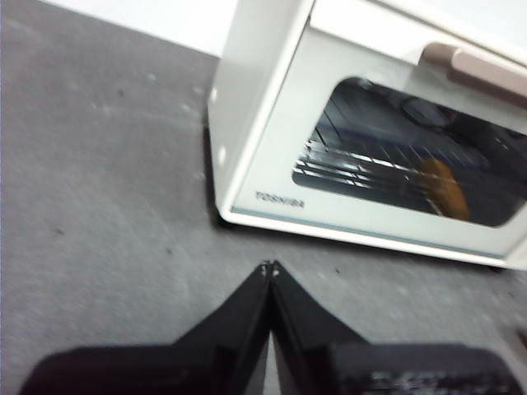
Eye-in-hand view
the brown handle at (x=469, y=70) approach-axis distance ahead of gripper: 5 in
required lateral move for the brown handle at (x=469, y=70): right
